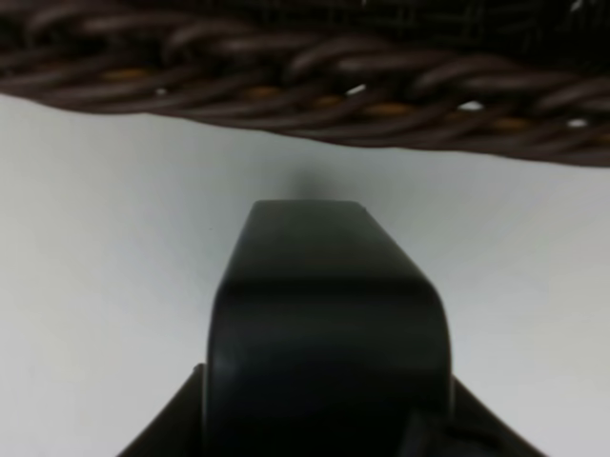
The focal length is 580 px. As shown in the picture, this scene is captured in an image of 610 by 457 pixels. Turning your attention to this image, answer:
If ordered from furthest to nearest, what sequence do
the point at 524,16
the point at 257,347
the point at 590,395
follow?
the point at 590,395 > the point at 524,16 > the point at 257,347

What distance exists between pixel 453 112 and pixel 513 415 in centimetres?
16.0

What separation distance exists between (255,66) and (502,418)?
0.178 metres

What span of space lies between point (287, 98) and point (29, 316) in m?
0.150

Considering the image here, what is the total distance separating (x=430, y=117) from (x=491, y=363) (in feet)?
0.480

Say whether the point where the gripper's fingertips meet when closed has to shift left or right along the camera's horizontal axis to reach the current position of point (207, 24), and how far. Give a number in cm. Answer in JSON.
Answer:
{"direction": "left", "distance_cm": 1.8}

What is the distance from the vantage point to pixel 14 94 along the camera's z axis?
88 millimetres

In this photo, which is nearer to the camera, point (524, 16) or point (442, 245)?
point (524, 16)

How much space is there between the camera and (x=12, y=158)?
18.2 cm

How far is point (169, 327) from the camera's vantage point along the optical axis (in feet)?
0.653

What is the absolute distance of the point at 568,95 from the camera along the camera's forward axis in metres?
0.091

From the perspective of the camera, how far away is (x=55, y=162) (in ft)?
0.601

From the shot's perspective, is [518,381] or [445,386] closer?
[445,386]

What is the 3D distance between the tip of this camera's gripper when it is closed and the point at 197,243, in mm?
84

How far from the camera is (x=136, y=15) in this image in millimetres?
84

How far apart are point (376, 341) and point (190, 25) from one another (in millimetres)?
53

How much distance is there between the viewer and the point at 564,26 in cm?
16.9

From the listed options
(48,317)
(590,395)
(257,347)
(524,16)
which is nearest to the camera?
(257,347)

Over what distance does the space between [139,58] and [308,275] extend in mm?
41

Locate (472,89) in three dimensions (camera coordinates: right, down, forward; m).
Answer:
(0.025, -0.022, 0.090)

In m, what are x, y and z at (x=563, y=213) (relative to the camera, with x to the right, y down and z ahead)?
(0.087, -0.006, 0.199)

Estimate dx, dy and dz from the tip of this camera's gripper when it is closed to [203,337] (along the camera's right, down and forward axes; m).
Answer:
(-0.040, 0.006, 0.077)

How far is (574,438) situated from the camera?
8.67 inches

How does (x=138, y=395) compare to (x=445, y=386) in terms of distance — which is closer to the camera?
(x=445, y=386)

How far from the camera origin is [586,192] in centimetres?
19.8

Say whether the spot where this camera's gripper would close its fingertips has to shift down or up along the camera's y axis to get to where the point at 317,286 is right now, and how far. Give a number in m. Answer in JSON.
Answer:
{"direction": "up", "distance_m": 0.022}

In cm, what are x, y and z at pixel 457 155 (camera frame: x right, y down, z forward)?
(4.9, -2.5, 19.2)
